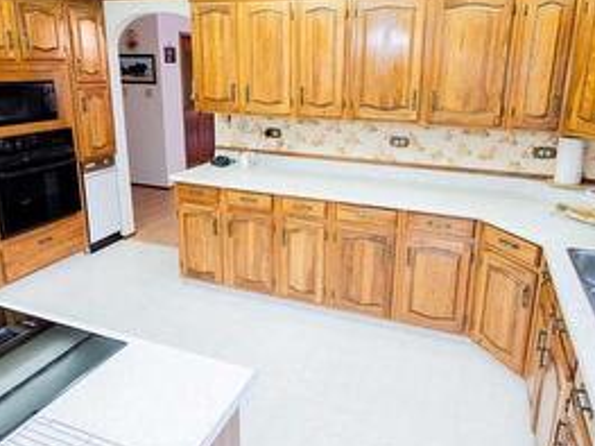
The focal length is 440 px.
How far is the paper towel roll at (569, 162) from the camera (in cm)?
261.3
